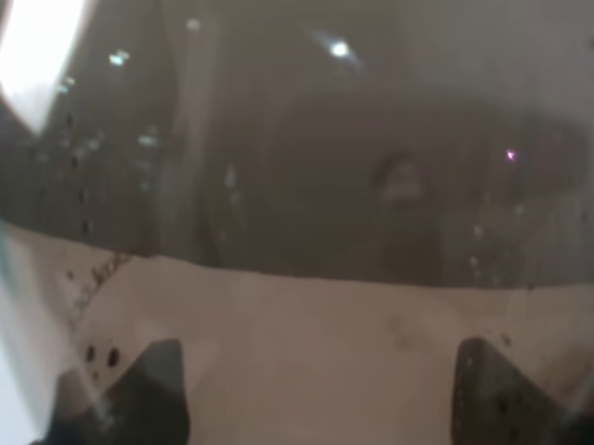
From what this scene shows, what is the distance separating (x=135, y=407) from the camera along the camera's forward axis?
0.095 m

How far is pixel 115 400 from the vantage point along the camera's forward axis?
0.096 m
